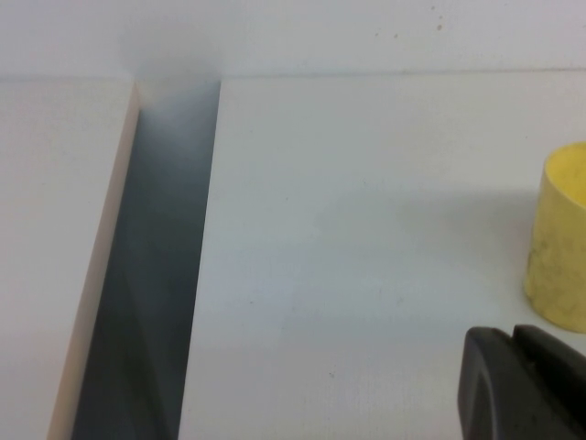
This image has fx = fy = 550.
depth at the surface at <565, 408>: 3.3 in
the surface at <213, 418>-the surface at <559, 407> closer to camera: The surface at <559, 407>
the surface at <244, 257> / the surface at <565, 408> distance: 11.9 in
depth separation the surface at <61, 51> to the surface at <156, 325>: 9.0 in
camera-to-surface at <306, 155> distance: 18.6 in
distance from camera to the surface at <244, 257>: 14.8 in
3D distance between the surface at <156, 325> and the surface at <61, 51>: 15.4 in
